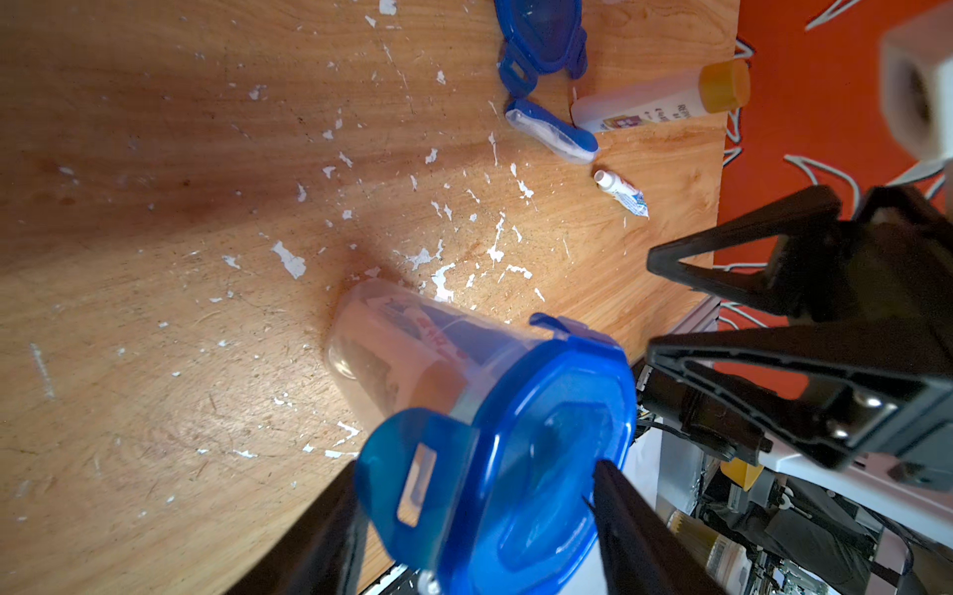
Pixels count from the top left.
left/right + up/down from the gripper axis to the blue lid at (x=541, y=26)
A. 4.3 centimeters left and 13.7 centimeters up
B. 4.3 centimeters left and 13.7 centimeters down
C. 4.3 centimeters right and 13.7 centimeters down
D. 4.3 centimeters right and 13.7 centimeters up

D. 4.3 centimeters right and 13.7 centimeters up

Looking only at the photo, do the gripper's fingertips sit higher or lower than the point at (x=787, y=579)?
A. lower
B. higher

B. higher

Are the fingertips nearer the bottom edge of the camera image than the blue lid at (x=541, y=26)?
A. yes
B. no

A. yes

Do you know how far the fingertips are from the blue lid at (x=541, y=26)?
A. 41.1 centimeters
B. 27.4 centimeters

B. 27.4 centimeters

